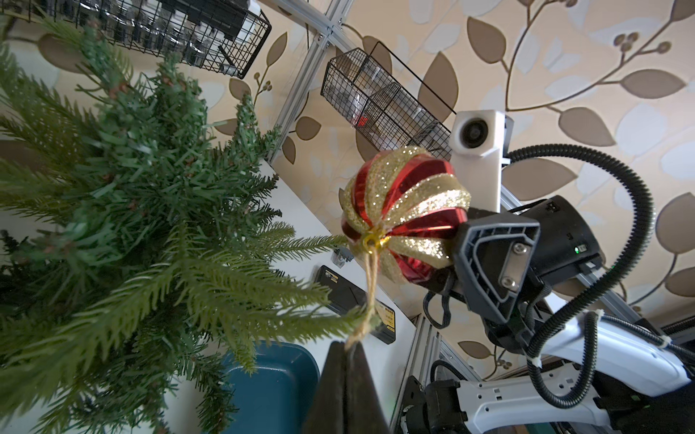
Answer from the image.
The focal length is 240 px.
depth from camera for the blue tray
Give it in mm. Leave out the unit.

405

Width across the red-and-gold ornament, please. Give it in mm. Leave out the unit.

69

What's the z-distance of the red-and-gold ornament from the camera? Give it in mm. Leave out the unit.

136

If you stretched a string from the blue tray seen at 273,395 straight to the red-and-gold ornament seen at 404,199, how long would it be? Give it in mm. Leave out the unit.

424

